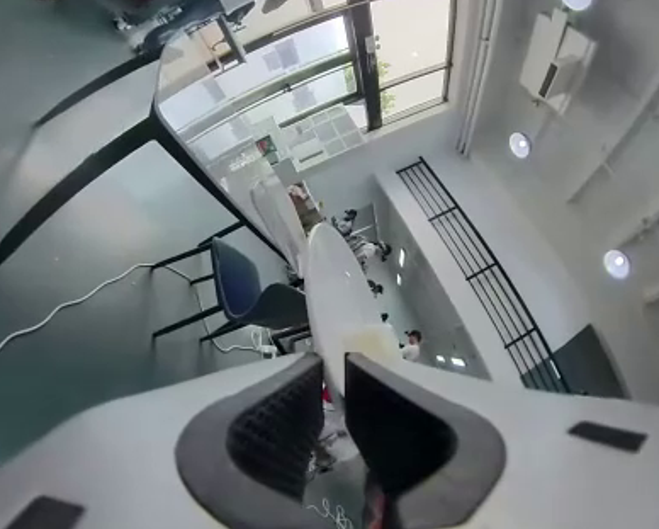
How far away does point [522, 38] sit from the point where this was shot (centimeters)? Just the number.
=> 304.1
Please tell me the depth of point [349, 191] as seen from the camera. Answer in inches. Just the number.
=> 230.5
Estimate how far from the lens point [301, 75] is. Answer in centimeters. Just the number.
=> 350.6
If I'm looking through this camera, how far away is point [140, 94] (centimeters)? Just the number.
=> 127.3
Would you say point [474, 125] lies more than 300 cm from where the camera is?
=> yes
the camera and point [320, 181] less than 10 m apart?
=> yes
